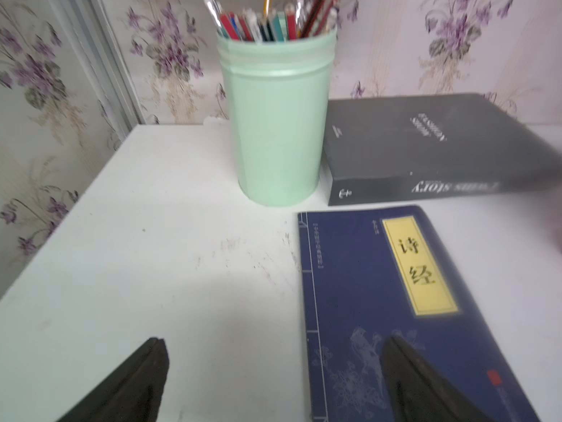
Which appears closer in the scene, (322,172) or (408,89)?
(322,172)

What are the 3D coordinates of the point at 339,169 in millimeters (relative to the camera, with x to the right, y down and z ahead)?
(64, -43, 266)

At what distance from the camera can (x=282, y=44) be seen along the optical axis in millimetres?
172

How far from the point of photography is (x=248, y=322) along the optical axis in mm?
200

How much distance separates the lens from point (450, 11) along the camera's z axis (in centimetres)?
34.6

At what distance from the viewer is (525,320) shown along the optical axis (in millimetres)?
200

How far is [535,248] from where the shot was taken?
0.799ft

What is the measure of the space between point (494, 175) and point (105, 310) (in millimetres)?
409

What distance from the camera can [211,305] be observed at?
0.211 meters

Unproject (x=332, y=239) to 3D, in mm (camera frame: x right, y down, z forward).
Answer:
(51, 26, 243)

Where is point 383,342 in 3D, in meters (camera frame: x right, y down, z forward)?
(0.076, 0.091, 0.182)

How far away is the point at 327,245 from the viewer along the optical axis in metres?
0.239

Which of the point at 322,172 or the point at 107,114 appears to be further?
the point at 107,114

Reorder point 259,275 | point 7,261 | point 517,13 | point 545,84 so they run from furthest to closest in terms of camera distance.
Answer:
point 545,84 → point 517,13 → point 7,261 → point 259,275

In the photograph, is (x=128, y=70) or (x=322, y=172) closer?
(x=322, y=172)

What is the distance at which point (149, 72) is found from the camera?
15.84 inches

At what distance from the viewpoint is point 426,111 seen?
0.347 m

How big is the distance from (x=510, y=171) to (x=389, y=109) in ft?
0.519

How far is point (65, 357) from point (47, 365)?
1.3cm

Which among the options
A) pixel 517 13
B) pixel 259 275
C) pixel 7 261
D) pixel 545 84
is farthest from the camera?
pixel 545 84

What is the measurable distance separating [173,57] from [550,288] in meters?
0.533

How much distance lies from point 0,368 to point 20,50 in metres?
0.323

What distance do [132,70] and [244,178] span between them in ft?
1.005
